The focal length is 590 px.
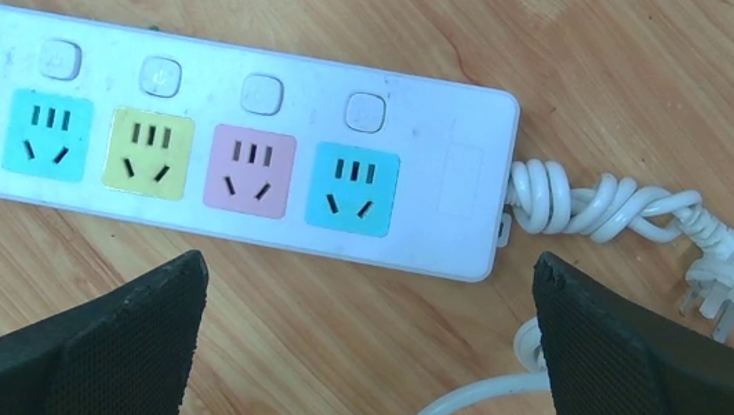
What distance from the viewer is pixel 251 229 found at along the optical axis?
24.0cm

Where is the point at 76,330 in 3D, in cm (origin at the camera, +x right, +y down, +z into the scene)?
(-4.6, 2.0, 9.7)

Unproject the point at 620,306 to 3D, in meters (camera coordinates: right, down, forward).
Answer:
(0.045, 0.018, 0.105)

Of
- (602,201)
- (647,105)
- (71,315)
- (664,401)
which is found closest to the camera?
(664,401)

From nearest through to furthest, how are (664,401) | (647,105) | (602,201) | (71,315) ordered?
(664,401), (71,315), (602,201), (647,105)

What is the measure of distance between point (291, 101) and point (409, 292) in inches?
3.93

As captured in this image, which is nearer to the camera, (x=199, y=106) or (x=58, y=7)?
(x=199, y=106)

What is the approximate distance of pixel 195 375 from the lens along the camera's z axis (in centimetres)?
27.5

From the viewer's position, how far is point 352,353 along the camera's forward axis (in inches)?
10.68

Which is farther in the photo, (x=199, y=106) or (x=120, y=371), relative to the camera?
(x=199, y=106)

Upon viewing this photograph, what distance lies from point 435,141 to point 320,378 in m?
0.120

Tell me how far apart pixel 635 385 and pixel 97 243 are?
24.9 cm

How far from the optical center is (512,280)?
26.7 centimetres

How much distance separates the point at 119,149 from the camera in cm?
24.2

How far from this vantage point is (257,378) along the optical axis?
0.899 ft

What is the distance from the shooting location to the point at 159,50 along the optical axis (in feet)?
0.785

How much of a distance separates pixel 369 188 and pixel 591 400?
144mm

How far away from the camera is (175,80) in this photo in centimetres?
23.9

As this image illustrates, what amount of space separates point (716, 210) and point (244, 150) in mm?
209

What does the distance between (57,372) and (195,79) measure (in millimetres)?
171

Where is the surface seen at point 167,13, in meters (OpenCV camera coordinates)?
(-0.090, -0.088, 0.269)

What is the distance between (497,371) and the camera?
0.881 feet

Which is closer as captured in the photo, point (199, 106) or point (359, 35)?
point (199, 106)
